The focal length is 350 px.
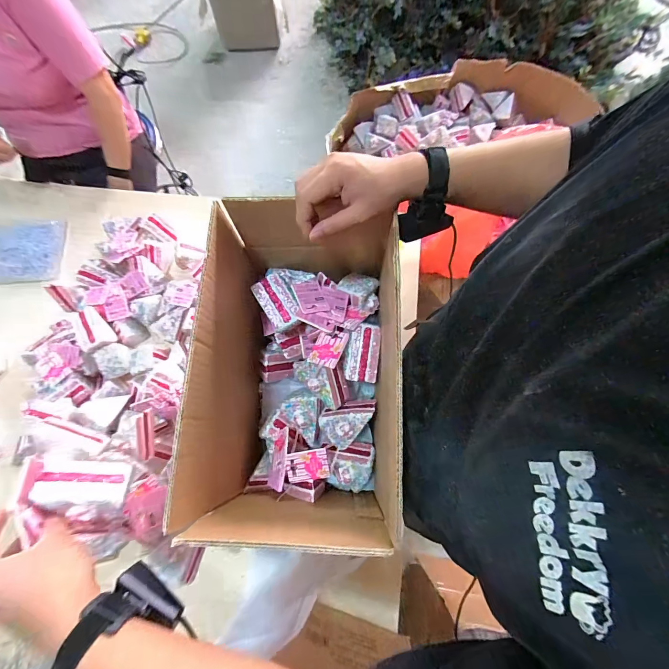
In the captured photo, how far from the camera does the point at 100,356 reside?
2.440 ft

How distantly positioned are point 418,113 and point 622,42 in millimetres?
1250

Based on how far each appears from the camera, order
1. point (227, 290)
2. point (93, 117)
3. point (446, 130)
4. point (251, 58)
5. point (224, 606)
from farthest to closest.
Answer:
point (251, 58) → point (446, 130) → point (93, 117) → point (224, 606) → point (227, 290)

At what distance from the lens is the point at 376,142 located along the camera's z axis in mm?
1130

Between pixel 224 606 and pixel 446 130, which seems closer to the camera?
pixel 224 606

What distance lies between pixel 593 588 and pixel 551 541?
0.024m

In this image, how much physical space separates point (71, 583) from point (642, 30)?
2.699m

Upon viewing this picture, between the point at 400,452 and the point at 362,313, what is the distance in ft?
0.893

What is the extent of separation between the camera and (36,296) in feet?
2.870

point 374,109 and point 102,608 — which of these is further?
point 374,109

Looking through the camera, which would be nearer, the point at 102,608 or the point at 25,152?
the point at 102,608

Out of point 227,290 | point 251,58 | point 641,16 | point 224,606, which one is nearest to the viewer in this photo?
point 227,290

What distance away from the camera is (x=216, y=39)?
7.037 ft

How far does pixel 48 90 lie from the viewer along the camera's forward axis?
84.9 cm

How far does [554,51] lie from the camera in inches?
66.45

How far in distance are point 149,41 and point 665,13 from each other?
2.727 metres

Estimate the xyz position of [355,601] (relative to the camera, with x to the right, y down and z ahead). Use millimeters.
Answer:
(41, 512, 677)

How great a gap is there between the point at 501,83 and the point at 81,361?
150.7cm

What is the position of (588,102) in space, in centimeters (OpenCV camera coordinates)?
(112.6, -103.1, 156.5)

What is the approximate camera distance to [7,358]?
84.6 cm

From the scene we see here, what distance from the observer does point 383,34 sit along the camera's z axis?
1.622 metres

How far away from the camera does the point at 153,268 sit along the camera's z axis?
0.824 meters

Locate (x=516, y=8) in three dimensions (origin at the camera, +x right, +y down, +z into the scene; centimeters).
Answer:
(79.8, -143.0, 155.0)
